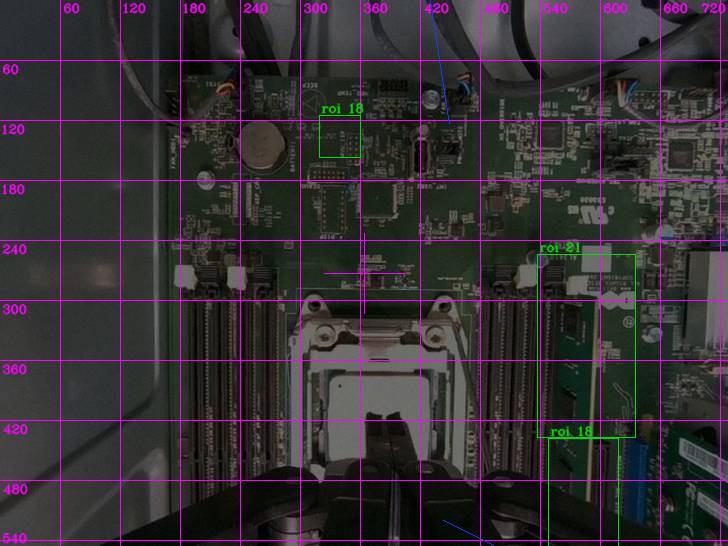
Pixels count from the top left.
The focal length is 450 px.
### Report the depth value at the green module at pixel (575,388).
The depth is 18 cm.

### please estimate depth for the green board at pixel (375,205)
I'd estimate 19 cm.

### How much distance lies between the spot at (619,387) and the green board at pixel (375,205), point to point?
They're about 14 cm apart.

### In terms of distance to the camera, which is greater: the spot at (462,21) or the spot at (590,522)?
The spot at (462,21) is farther.

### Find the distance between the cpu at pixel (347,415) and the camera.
Roughly 19 cm.

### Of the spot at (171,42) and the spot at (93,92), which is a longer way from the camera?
The spot at (171,42) is the farther one.

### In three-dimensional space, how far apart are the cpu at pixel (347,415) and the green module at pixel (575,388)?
My estimate is 9 cm.

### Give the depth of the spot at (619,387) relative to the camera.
Somewhere near 20 cm.

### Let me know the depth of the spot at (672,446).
Approximately 18 cm.

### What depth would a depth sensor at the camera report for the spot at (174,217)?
19 cm or so.

